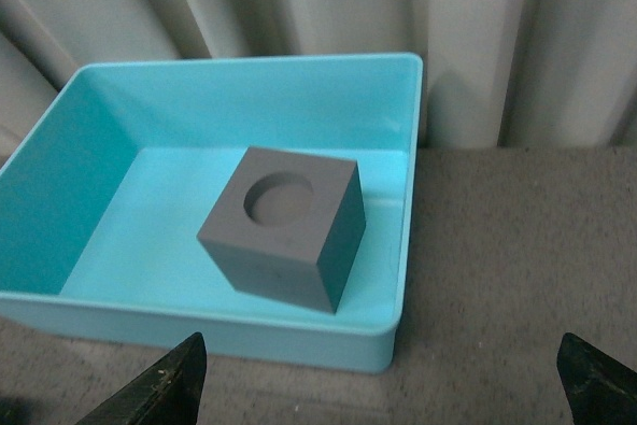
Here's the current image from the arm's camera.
Q: Looking down the gripper's axis, how far ahead of the tips is the box at (104, 195)?
a: 12.6 inches
b: 8.4 inches
c: 19.0 inches
d: 28.6 inches
A: a
Q: If I wanted my jaws lined up with the box at (104, 195), how far would I slide sideways?
a: right: 9.6 inches
b: left: 9.6 inches
A: b
